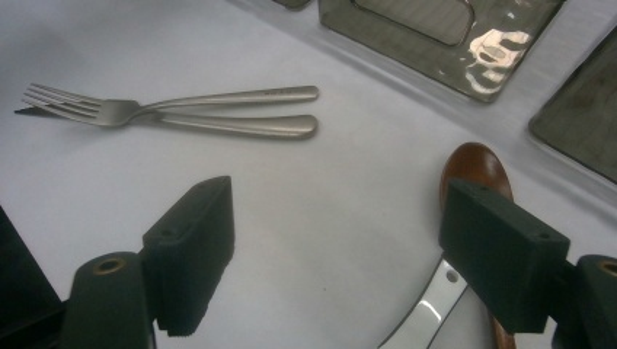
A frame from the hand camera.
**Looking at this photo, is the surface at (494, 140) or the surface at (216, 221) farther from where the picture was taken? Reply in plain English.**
Of the surface at (494, 140) and the surface at (216, 221), the camera is farther from the surface at (494, 140).

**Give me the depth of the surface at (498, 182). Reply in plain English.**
Measured from the camera, the surface at (498, 182) is 171 mm away.

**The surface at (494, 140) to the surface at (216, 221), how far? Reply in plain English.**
The surface at (494, 140) and the surface at (216, 221) sit about 187 mm from each other.

